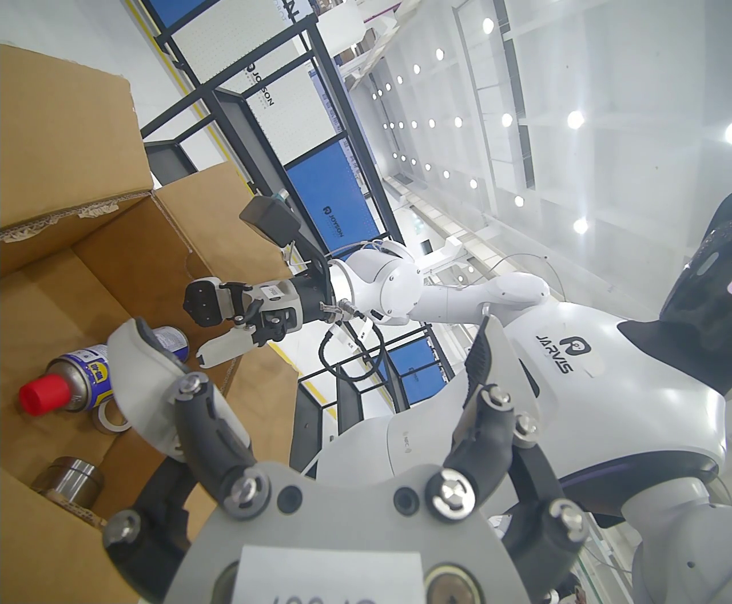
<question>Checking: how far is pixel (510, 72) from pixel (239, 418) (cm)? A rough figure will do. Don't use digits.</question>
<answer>six hundred forty-six centimetres</answer>
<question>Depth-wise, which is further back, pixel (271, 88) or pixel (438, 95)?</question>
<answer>pixel (438, 95)</answer>
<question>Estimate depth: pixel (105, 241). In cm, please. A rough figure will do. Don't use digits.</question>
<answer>thirty-four centimetres</answer>
